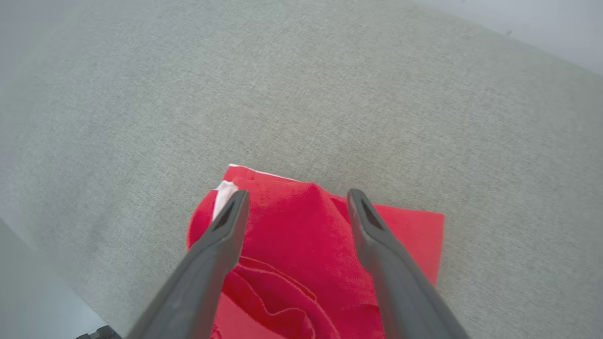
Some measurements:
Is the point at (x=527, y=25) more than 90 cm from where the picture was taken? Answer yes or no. no
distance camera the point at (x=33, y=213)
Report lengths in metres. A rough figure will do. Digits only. 0.26
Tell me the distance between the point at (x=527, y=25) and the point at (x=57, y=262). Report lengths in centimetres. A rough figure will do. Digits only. 68
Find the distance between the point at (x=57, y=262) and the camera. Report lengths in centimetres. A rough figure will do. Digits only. 24
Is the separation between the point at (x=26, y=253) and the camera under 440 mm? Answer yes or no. yes
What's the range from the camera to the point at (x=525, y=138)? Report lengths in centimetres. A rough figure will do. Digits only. 21
